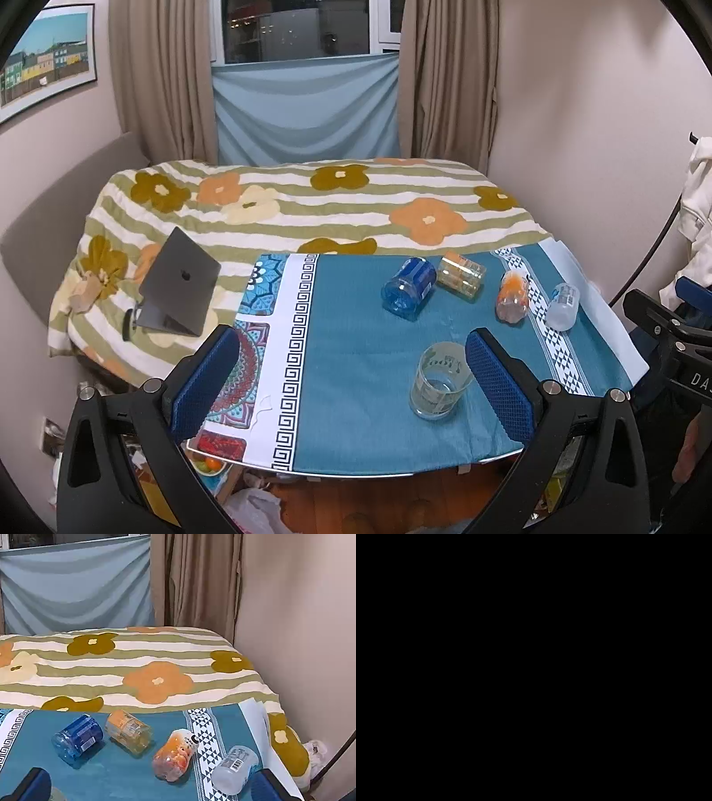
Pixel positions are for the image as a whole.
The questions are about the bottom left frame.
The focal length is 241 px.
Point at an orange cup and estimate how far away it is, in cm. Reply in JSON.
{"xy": [174, 754], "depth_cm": 38.9}
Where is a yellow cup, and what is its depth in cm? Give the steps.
Location: (129, 731)
Opposite edges: (106, 719), (149, 745)
Size in the image = sqrt((149 - 106)^2 + (745 - 719)^2) = 50 px
Actual size ≈ 9.9 cm
Distance from the camera = focal length * actual size / size in the image = 241 * 9.9 / 50 = 47.7 cm
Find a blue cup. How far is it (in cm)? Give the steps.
Location: (78, 735)
Opposite edges: (67, 726), (87, 750)
Size in the image = sqrt((87 - 67)^2 + (750 - 726)^2) = 31 px
Actual size ≈ 5.8 cm
Distance from the camera = focal length * actual size / size in the image = 241 * 5.8 / 31 = 45.1 cm
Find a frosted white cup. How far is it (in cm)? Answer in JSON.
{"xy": [236, 769], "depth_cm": 35.9}
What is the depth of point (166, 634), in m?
1.296
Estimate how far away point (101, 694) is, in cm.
91.4
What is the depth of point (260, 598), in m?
1.123
